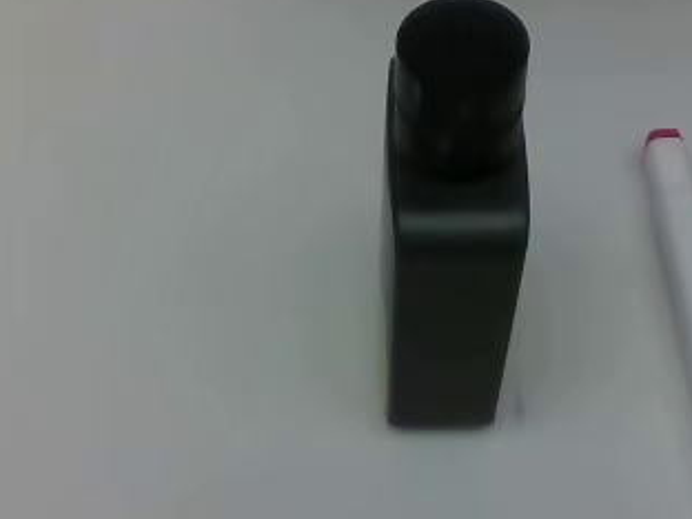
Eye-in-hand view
As for pixel (114, 54) and pixel (599, 409), the farther away is pixel (114, 54).
Of pixel (484, 442) and pixel (300, 171), the one sitting further away is pixel (300, 171).
From pixel (114, 54) to pixel (338, 267) it is 12.9 cm.
The distance from the camera to pixel (342, 240) is 45.7 cm.
In camera coordinates, pixel (233, 444) has a depth of 41.0 cm.
Seen from the camera, pixel (338, 267) lies at a depth of 45.0 cm.
